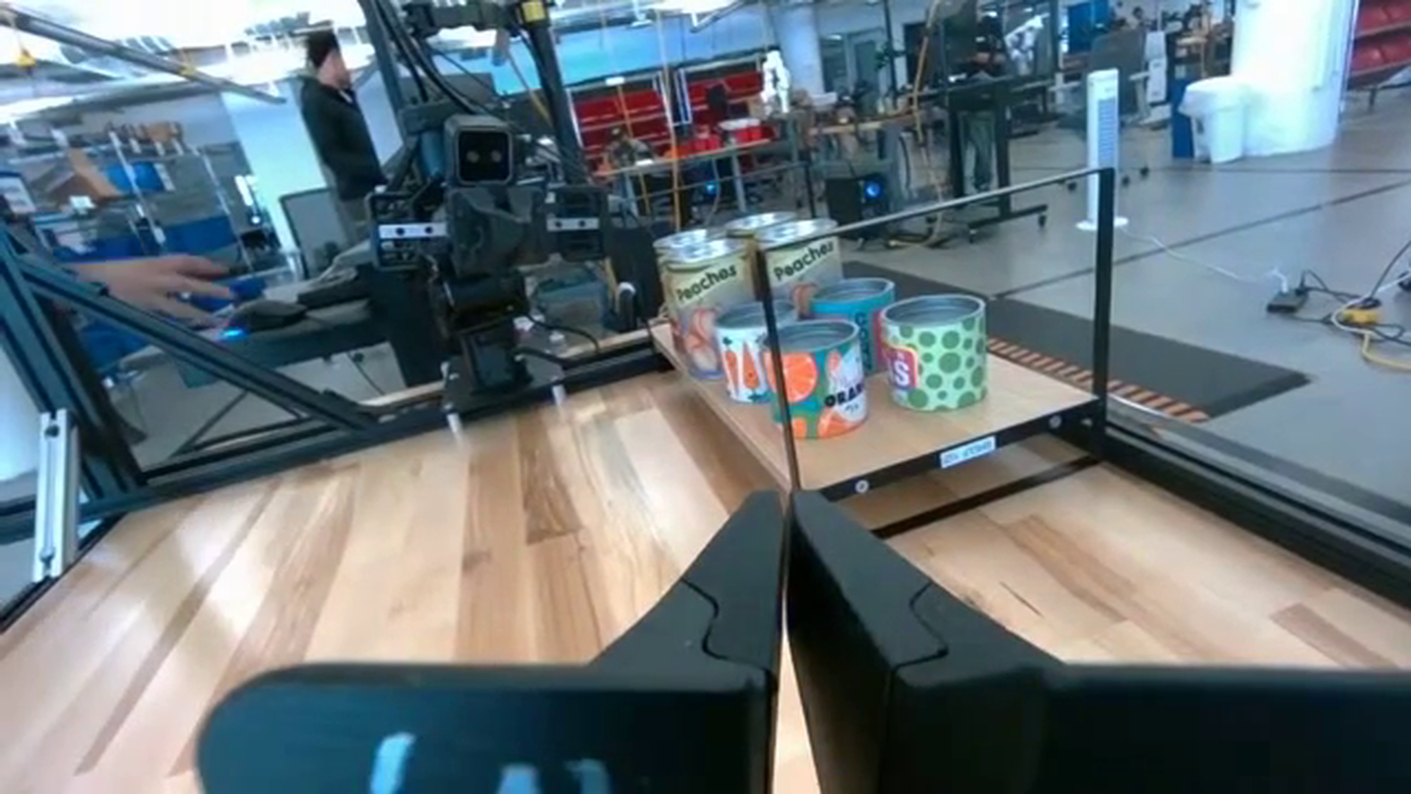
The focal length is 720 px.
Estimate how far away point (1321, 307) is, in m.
2.872
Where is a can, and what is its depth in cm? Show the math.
Position in the image: (933, 327)
Endpoints: (887, 352), (986, 352)
Apparent size = 986 − 887 = 99 px
Actual size ≈ 6.1 cm
Distance from the camera = focal length × actual size / apparent size = 720 × 6.1 / 99 = 44.4 cm
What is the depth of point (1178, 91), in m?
4.967
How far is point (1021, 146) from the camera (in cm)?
485.9
